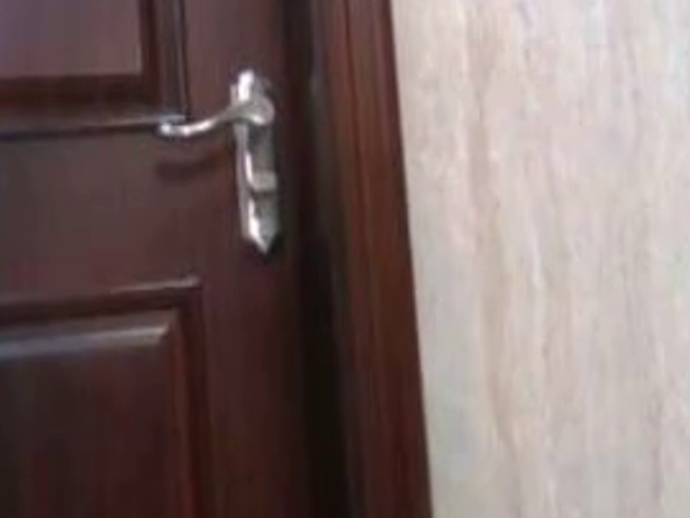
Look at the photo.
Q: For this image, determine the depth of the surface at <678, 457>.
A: Estimated at 851 millimetres.
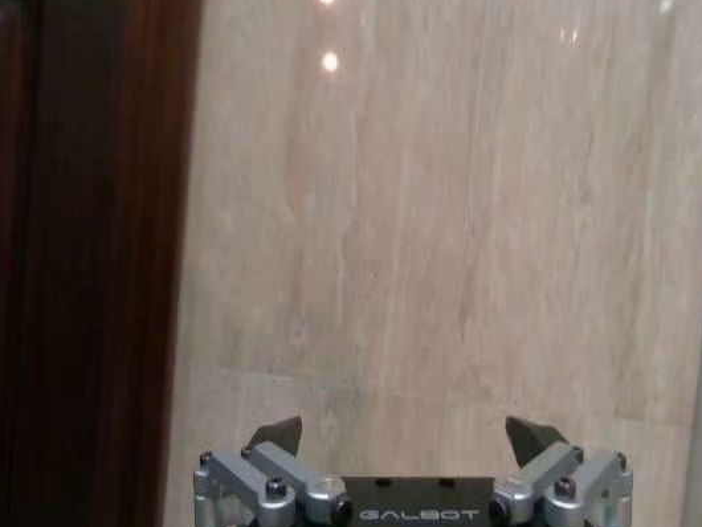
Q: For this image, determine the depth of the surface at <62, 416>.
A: Estimated at 464 millimetres.
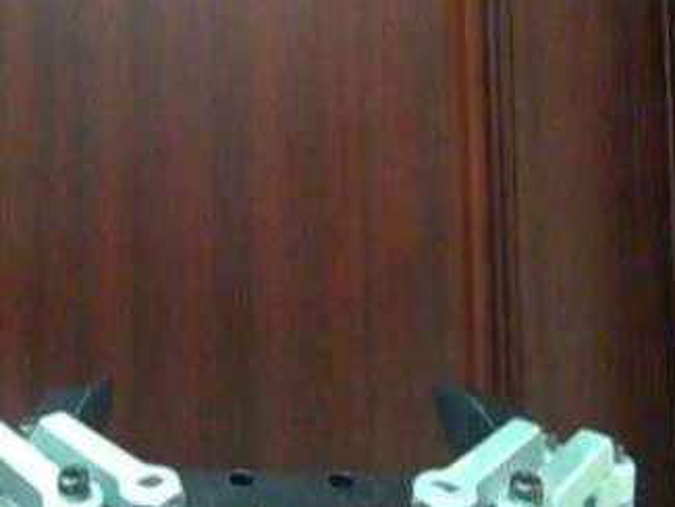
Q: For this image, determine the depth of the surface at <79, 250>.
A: Estimated at 467 millimetres.
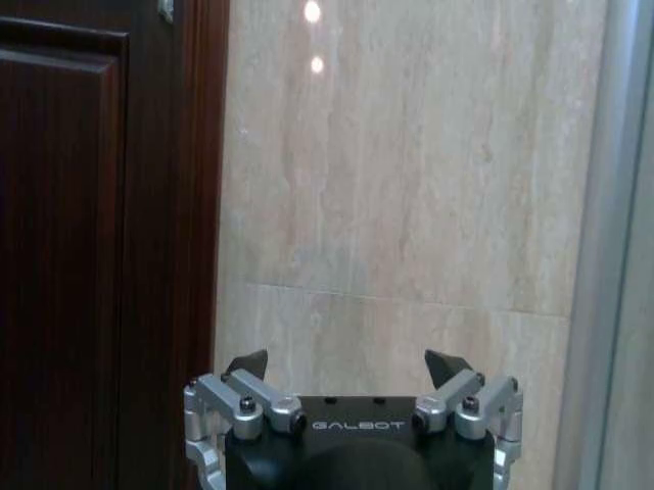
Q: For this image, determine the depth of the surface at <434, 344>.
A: Estimated at 453 millimetres.
